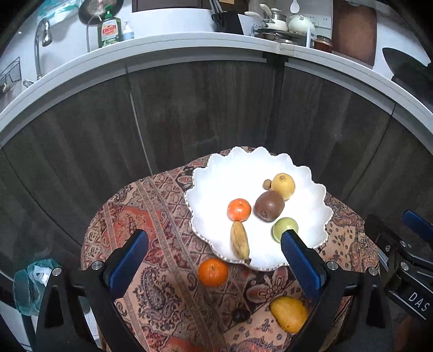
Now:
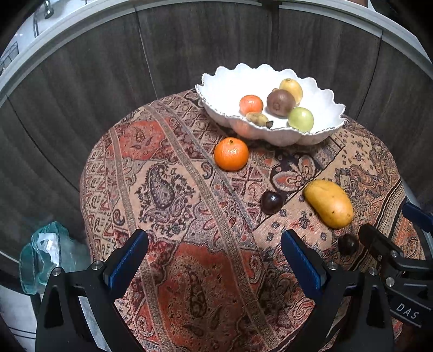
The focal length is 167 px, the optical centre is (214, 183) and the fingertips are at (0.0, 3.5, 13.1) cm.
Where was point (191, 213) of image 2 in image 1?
[178, 316]
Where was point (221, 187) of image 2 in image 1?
[203, 299]
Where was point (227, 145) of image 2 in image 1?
[209, 270]
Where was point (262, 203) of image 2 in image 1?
[233, 315]
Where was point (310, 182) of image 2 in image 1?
[277, 298]
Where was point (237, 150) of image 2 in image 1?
[218, 274]
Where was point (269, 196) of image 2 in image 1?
[238, 313]
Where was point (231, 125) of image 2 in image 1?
[214, 252]
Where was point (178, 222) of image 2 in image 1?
[169, 322]
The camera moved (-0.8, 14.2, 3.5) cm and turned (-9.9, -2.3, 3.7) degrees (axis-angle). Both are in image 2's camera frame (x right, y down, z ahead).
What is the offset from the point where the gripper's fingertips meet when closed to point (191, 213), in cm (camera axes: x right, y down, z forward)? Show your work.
In image 1: (178, 316)
Lens distortion: too large to triangulate
Depth by eye ≈ 19.9 cm
Right of the camera = (x - centre x) * depth / focal length = (191 - 214) * 19.9 / 167 = -2.7 cm
Down from the camera = (y - centre y) * depth / focal length = (213 - 183) * 19.9 / 167 = 3.6 cm
Offset = (right, down, depth) - fingertips = (-2.7, 3.6, 19.9) - (0.0, 3.5, 13.1) = (-2.7, 0.1, 6.8) cm
Between the fingers? no
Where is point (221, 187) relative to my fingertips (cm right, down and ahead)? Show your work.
In image 1: (203, 299)
Lens distortion: too large to triangulate
Depth by eye ≈ 21.7 cm
Right of the camera = (x - centre x) * depth / focal length = (221 - 214) * 21.7 / 167 = 0.9 cm
Down from the camera = (y - centre y) * depth / focal length = (187 - 183) * 21.7 / 167 = 0.5 cm
Offset = (right, down, depth) - fingertips = (0.9, 0.5, 21.7) - (0.0, 3.5, 13.1) = (0.9, -3.0, 8.6) cm
Between the fingers? no
